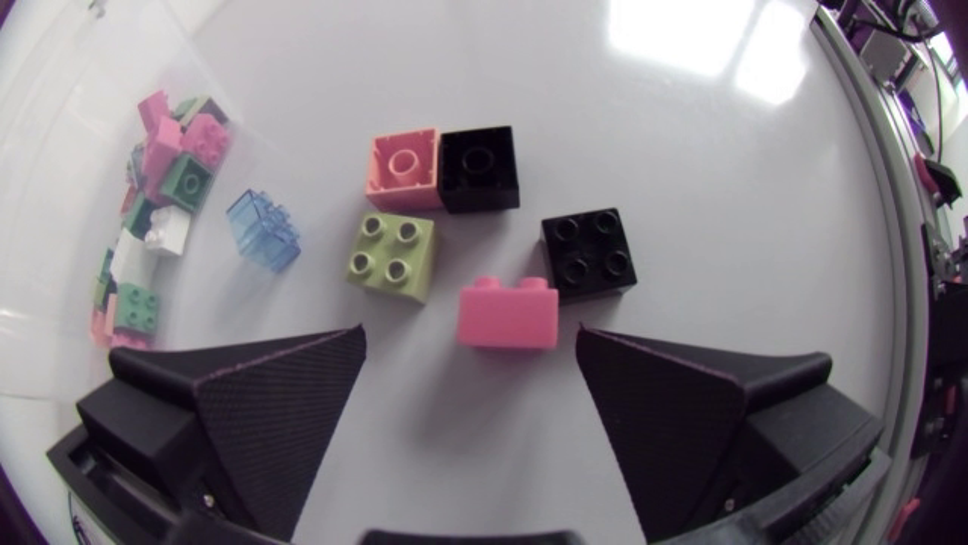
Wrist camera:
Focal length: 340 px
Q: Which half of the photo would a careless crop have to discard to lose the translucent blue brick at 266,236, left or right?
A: Left
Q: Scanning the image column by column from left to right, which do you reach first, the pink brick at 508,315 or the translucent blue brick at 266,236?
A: The translucent blue brick
